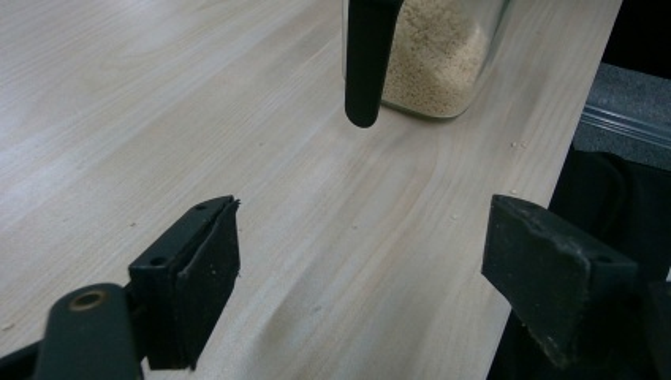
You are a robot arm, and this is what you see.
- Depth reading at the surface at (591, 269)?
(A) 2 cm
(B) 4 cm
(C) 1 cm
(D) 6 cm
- D
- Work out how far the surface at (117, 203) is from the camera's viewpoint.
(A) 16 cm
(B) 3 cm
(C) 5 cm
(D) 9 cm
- A
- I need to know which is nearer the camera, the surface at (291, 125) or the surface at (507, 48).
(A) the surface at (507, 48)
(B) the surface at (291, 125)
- B
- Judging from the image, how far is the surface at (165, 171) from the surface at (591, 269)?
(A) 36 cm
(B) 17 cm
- B
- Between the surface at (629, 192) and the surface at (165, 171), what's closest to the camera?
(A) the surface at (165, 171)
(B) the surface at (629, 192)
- A
